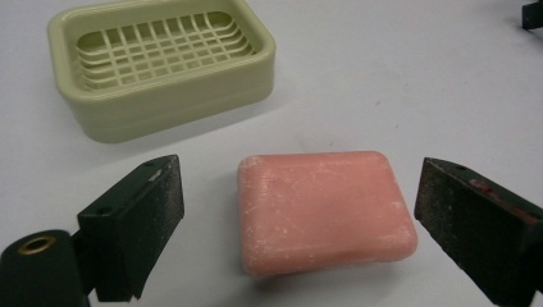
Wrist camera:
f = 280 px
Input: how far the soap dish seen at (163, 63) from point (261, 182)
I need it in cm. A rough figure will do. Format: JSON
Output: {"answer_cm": 11}
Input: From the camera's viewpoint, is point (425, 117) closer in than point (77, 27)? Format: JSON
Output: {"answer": false}
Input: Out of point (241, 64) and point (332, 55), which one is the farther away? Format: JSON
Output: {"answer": "point (332, 55)"}
